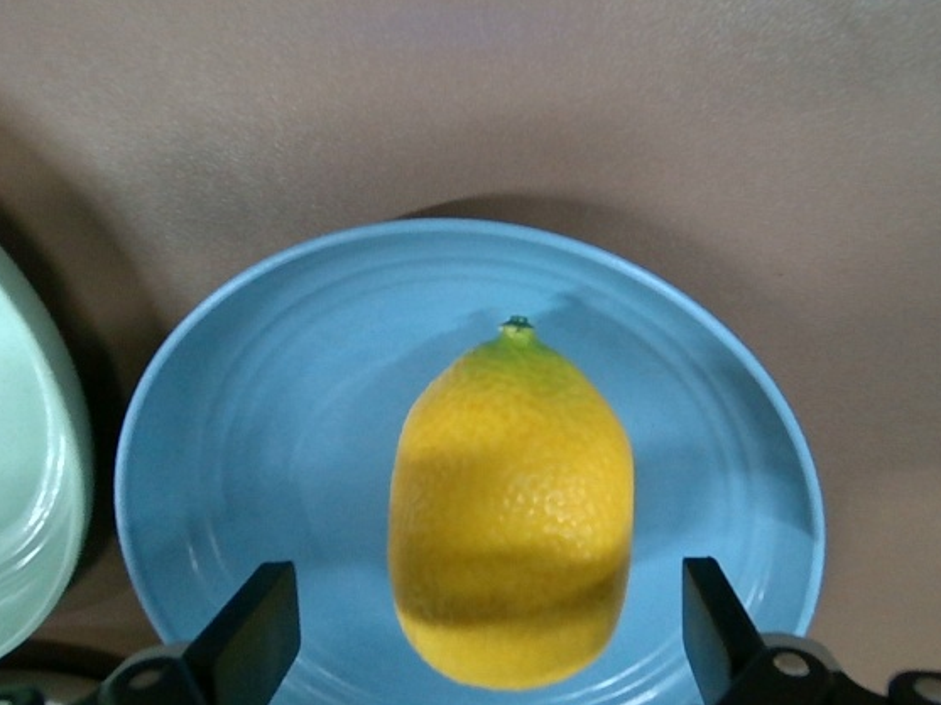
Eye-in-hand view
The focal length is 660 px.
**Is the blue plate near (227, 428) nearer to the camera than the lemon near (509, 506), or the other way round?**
The lemon

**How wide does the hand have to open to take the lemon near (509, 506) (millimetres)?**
Approx. 57 millimetres

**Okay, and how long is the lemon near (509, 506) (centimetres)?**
Approx. 8.8 centimetres

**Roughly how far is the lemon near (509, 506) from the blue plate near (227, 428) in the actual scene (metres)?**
Approx. 0.094 metres

